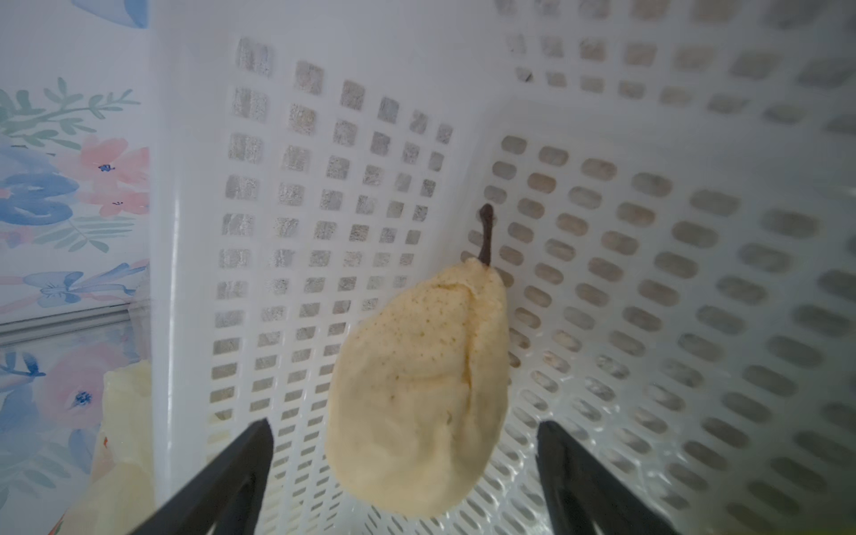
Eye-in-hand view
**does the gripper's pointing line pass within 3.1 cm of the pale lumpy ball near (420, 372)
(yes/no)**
yes

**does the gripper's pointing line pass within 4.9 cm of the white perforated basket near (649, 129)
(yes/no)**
no

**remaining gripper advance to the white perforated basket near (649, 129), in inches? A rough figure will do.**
2 in

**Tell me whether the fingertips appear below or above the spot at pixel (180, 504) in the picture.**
above

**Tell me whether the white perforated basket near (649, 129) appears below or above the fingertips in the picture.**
above

